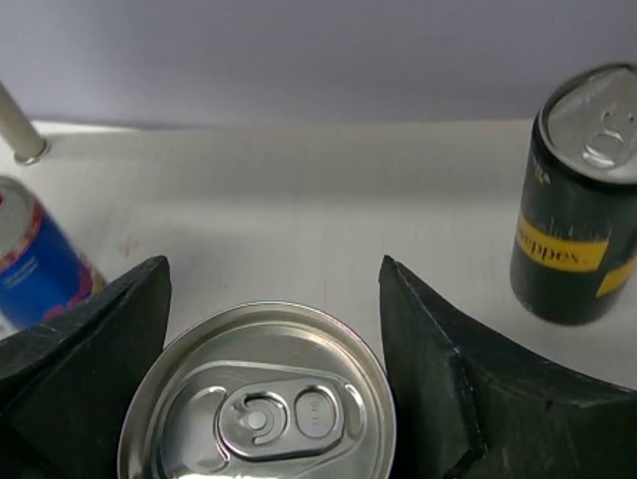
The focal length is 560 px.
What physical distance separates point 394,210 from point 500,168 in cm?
7.7

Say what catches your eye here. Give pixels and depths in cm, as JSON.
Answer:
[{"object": "lone can", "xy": [603, 200], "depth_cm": 20.6}]

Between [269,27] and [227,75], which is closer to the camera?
[269,27]

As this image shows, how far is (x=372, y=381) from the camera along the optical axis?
4.03 inches

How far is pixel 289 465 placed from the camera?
0.093 metres

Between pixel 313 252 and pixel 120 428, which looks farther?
pixel 313 252

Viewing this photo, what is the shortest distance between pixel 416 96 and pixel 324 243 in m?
0.147

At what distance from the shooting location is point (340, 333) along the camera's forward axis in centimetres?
10.8

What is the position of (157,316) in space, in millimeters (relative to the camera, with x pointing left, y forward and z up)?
(38, 134, -18)

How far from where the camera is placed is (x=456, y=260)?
343 mm

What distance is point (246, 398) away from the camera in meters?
0.100

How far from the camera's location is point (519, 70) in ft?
1.273

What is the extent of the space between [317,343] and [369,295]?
22.9cm

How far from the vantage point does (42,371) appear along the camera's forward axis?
0.077 m

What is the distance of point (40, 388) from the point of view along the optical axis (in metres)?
0.074

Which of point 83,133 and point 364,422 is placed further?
point 83,133

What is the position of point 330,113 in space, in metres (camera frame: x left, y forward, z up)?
(-0.009, 0.452, 0.102)

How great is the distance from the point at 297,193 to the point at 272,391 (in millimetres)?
288
